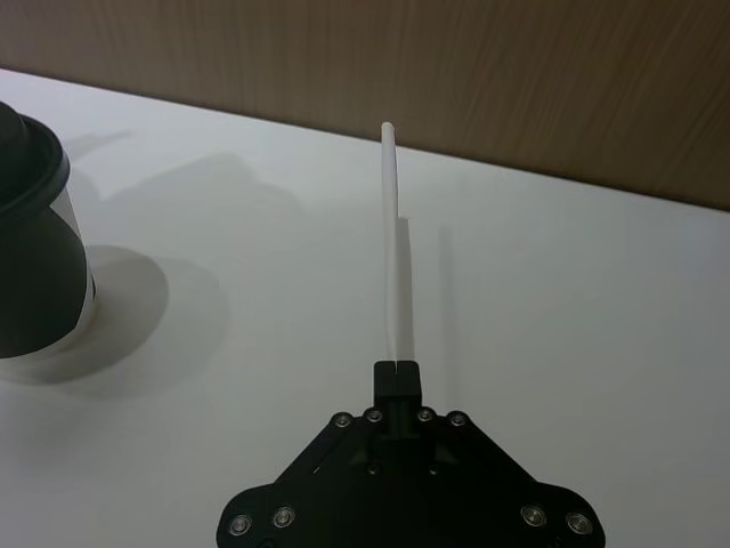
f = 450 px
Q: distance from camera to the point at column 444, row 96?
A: Approximately 36.2 cm.
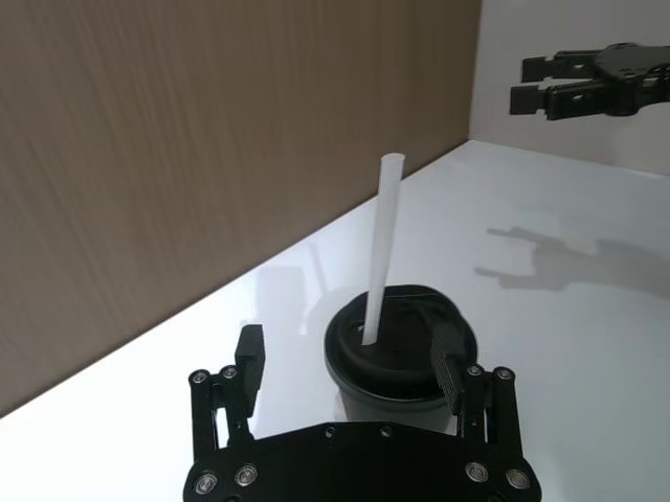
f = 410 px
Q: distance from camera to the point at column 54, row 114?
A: Approximately 29.3 cm.
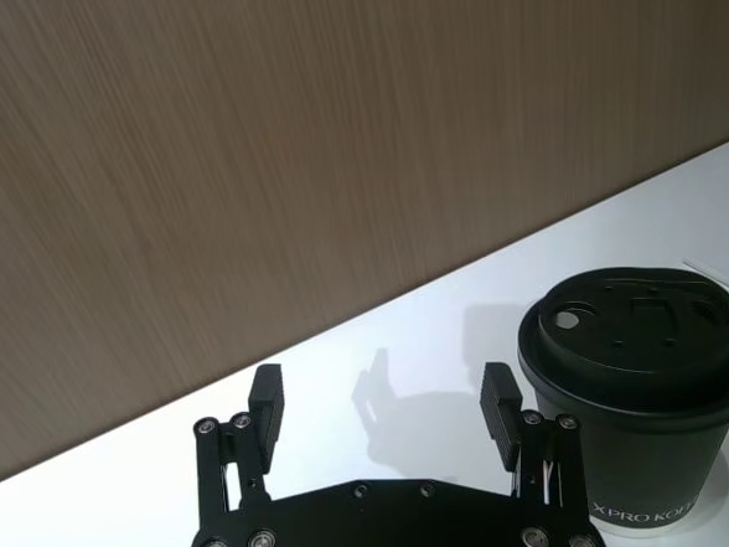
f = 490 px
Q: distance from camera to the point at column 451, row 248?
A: Approximately 45.6 cm.
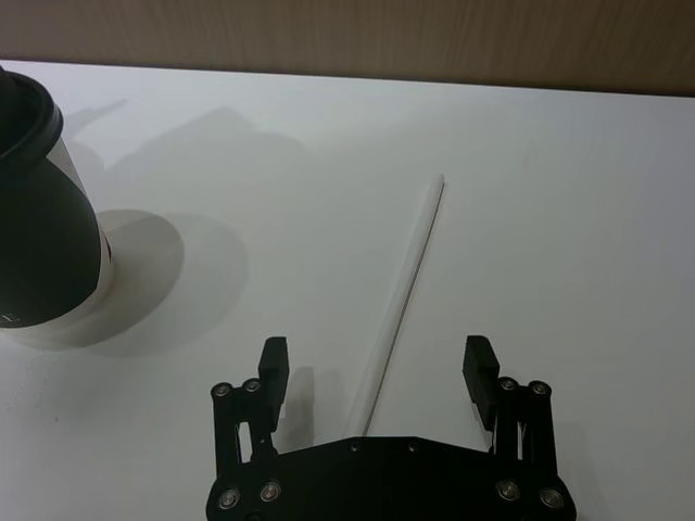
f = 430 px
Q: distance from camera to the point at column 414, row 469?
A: Approximately 10.8 cm.
